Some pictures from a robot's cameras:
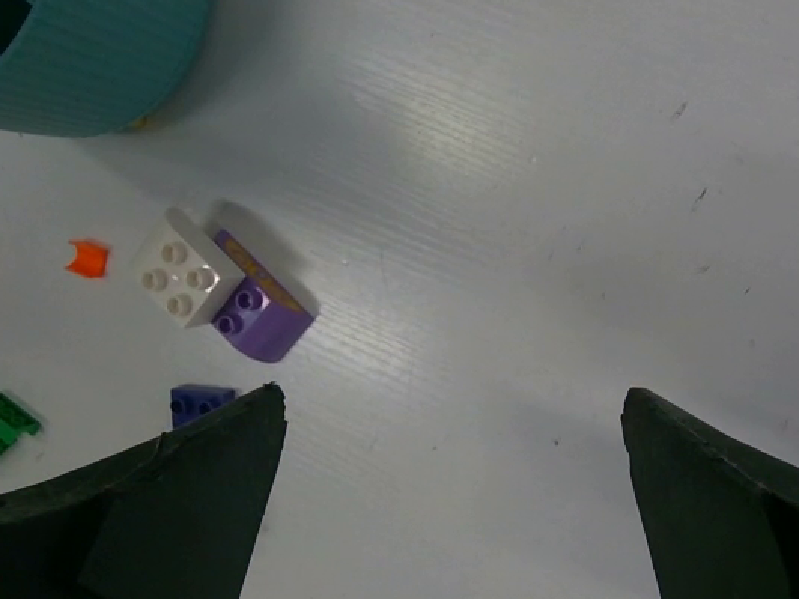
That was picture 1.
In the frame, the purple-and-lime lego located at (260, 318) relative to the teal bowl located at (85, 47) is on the right.
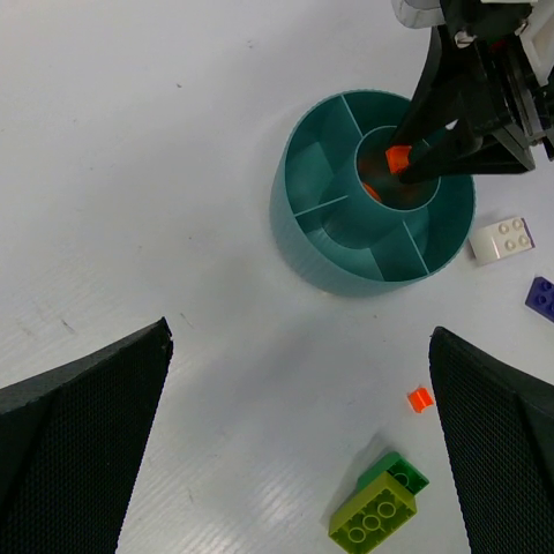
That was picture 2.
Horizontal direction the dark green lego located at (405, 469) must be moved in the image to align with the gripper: left.
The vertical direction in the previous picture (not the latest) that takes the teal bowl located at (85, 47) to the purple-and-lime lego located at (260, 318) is down.
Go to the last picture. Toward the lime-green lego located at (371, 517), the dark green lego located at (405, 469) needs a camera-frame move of 2.8 cm to the left, 3.3 cm down and 1.0 cm back.
